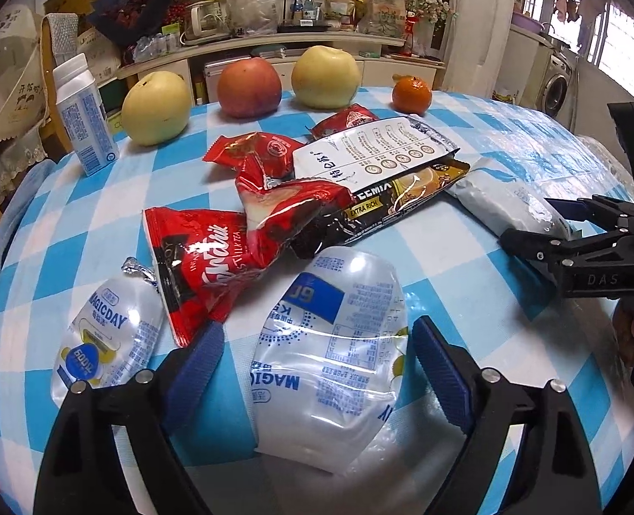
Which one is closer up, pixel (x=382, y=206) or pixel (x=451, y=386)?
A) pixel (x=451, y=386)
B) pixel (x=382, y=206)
A)
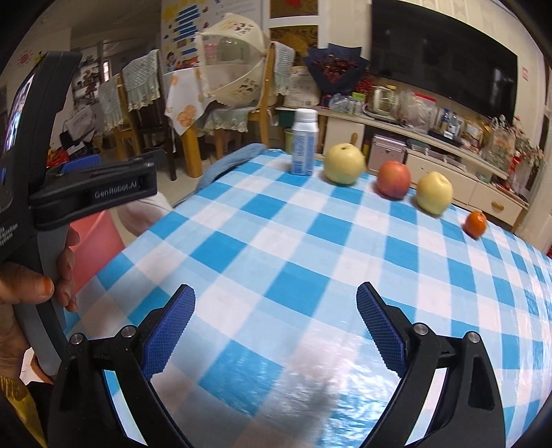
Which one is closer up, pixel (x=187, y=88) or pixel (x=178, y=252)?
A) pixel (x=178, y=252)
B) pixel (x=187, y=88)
A)
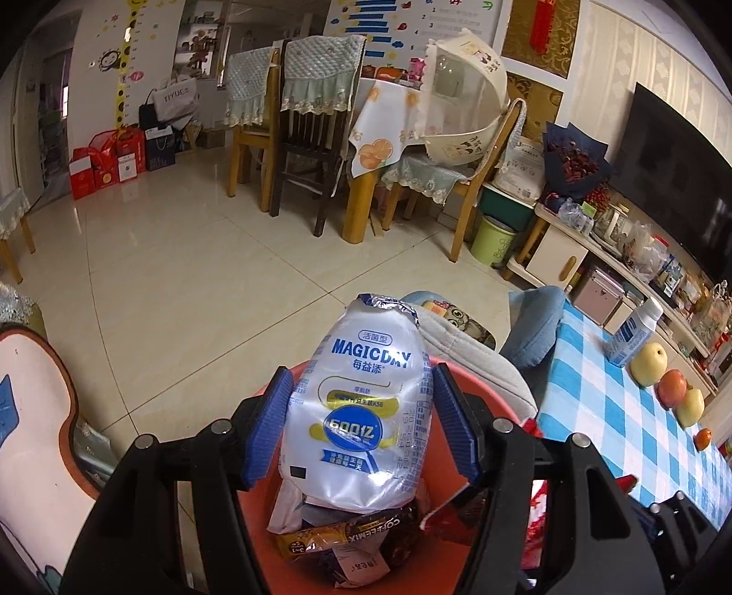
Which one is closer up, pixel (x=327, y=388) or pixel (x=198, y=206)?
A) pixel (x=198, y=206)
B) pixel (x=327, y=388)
B)
